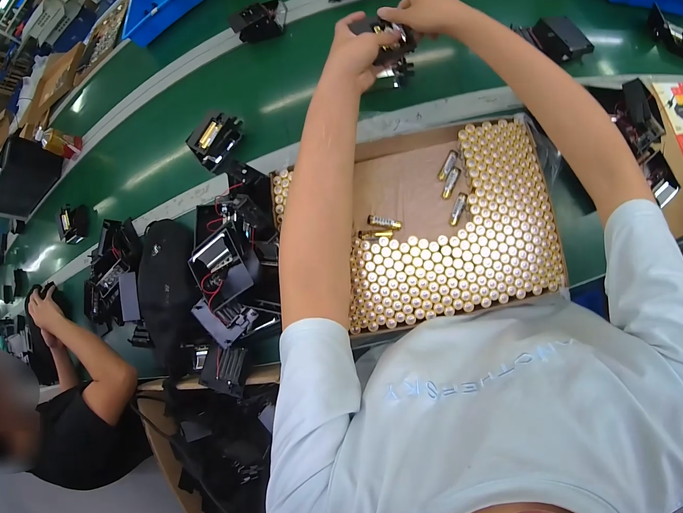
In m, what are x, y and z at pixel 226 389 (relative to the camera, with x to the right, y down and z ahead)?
(-0.183, 0.202, 0.442)

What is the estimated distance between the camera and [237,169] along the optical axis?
450 millimetres

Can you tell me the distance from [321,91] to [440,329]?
0.310 metres

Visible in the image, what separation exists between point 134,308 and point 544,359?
2.002 ft

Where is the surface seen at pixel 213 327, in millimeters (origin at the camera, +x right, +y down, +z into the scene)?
(-197, 107, 456)

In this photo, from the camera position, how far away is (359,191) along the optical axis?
0.470m

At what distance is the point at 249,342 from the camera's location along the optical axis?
18.79 inches

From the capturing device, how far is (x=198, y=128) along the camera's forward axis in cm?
52.4

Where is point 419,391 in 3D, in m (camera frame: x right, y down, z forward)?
(0.063, 0.114, 0.249)

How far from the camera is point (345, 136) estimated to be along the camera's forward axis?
1.154ft

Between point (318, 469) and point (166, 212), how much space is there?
0.557 metres

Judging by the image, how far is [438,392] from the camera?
9.96 inches

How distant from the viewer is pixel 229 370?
1.465 feet

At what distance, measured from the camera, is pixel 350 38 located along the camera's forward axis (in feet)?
1.130

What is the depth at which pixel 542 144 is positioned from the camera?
0.373 metres

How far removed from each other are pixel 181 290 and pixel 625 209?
601mm

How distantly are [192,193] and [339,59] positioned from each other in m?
0.384

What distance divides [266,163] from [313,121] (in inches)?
7.78
